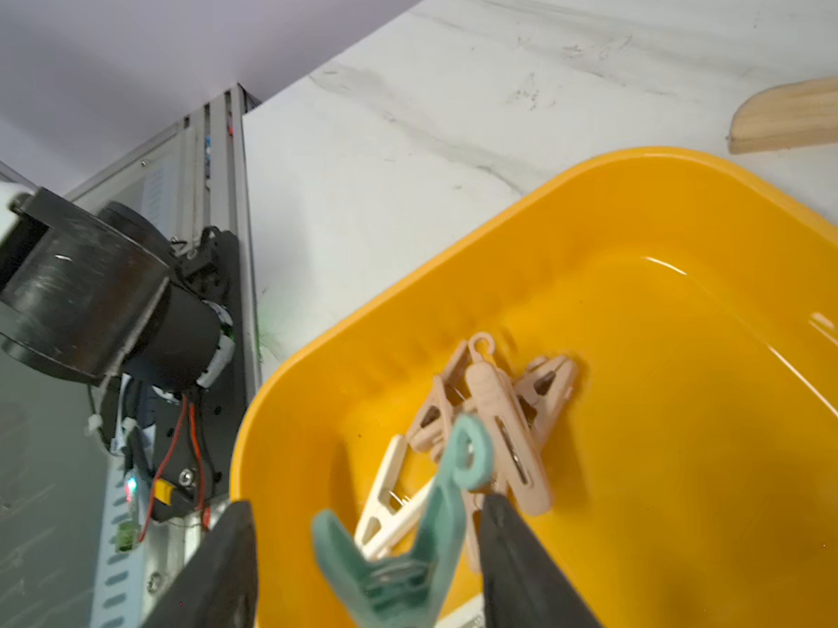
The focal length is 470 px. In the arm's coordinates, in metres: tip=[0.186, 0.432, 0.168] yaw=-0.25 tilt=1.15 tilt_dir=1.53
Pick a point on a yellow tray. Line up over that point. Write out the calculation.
Yellow tray: pixel (789, 525)
Spot straight below the gripper: (508, 584)
Error right in the image: about 0.103 m
Error up in the image: about 0.014 m
Image right, in the arm's axes = (cos(yaw), sin(yaw)) = (cos(-0.25), sin(-0.25)) = (0.969, -0.247)
Image up, in the arm's axes = (-sin(yaw), cos(yaw)) = (0.247, 0.969)
Move = error right * image right + error up * image up = 0.103 * (0.969, -0.247) + 0.014 * (0.247, 0.969) = (0.103, -0.012) m
Goal = tip + move = (0.186, 0.432) + (0.103, -0.012) = (0.289, 0.420) m
Distance to move = sqrt(0.103^2 + (-0.012)^2) = 0.104 m
Lined up before the move (within 0.02 m)? 0.104 >= 0.02, so no
